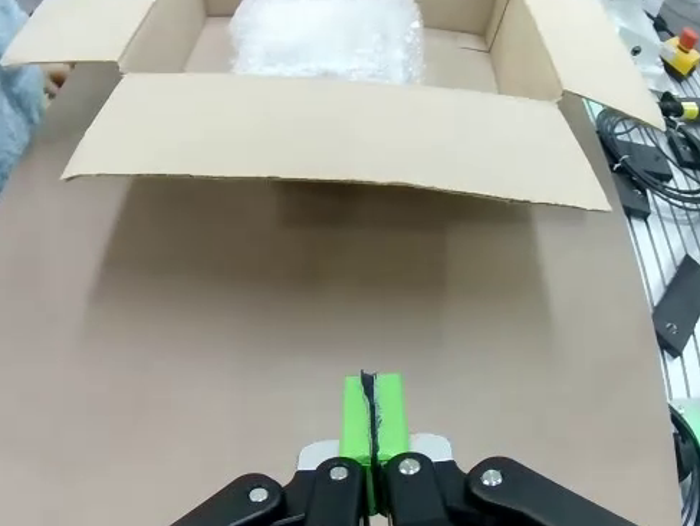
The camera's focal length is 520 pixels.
Next: depth of the clocks seen at [328, 33] minus depth of the point at [120, 173].
The clocks seen at [328, 33] is farther by 169 millimeters.
Depth-wise, which is further back, the point at [66, 493] or the point at [682, 278]?
It would be the point at [682, 278].
depth of the point at [286, 319]
373 millimeters.
Which one's further back, the point at [360, 148] or the point at [181, 217]?
the point at [181, 217]
From where this photo was taken, how far away is the point at [360, 246]?
Close to 412 millimeters.
How far would I have to move to get from the clocks seen at [328, 33] to the point at [360, 246] in a straight line?
Roughly 204 millimeters in a straight line.
